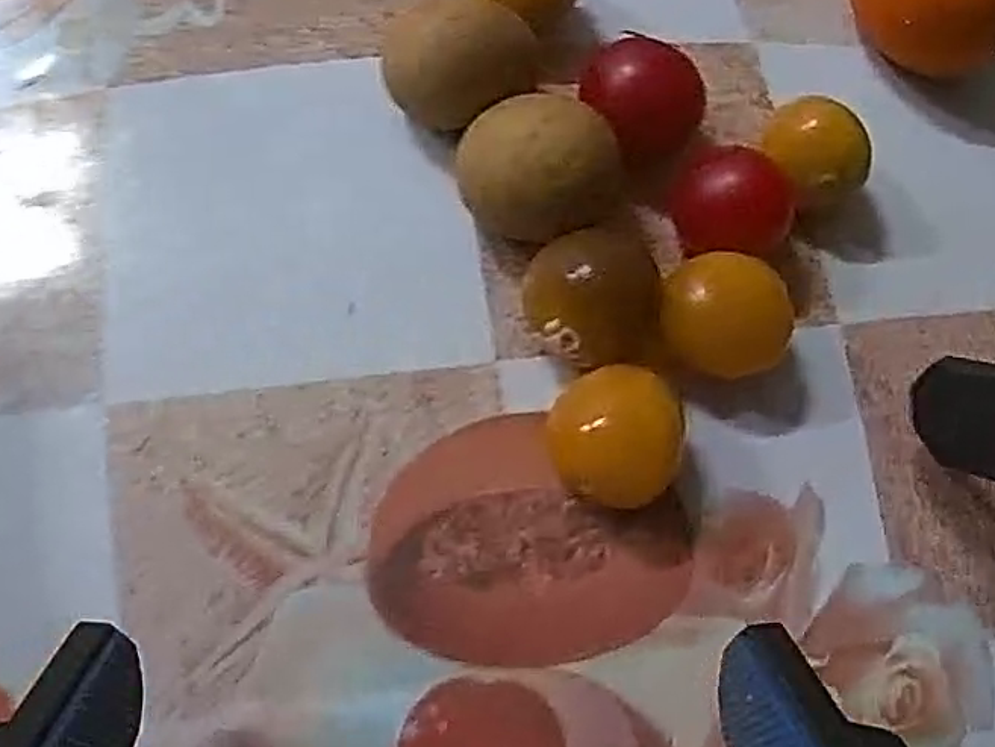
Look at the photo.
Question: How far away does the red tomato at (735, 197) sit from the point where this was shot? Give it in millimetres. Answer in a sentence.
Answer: Relative to the camera, the red tomato at (735, 197) sits at a depth of 147 millimetres.

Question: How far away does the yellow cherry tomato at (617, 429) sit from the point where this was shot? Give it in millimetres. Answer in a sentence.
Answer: Relative to the camera, the yellow cherry tomato at (617, 429) sits at a depth of 134 millimetres.

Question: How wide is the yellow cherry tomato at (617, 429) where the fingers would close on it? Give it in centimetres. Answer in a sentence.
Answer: The estimated width of the yellow cherry tomato at (617, 429) is 2.0 centimetres.

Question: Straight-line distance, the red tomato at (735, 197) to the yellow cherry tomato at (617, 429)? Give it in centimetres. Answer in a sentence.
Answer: The distance separating the red tomato at (735, 197) and the yellow cherry tomato at (617, 429) is roughly 4.6 centimetres.

